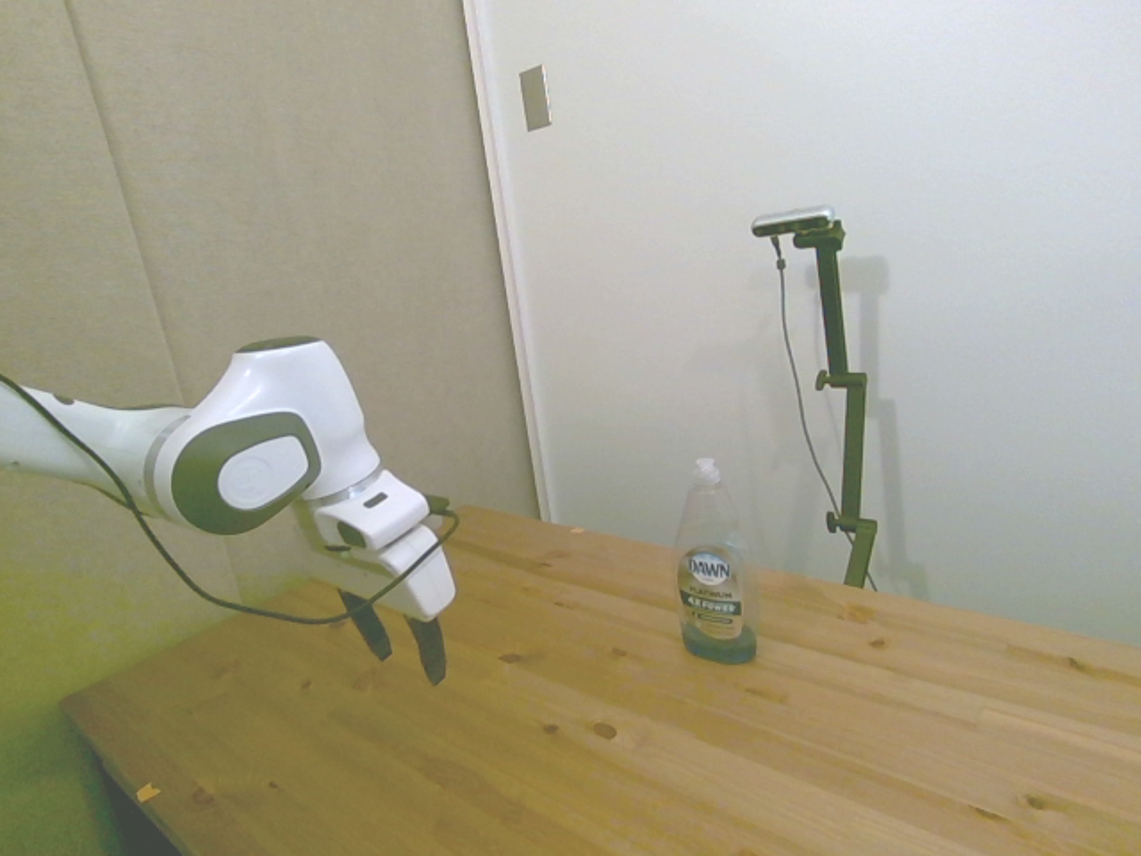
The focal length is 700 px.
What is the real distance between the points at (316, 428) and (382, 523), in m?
0.09
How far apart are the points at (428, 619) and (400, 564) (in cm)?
9.3
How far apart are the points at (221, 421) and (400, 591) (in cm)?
20.6
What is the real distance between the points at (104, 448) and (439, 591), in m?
0.29
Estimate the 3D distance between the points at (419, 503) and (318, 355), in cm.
15.0
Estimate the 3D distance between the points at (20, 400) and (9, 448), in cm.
3.5
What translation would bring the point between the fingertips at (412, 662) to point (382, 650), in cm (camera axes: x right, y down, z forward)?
-3.6, -0.6, 2.0
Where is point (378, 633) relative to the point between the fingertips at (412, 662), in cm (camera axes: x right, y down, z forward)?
-3.9, -2.4, 1.5
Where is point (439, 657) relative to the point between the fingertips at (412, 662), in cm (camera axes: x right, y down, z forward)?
3.4, -1.8, -3.9
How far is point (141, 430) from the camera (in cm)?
56.2
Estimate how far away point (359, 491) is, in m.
0.60
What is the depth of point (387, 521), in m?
0.58
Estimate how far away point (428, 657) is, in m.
0.66
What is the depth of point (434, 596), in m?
0.60
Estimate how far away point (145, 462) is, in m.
0.53
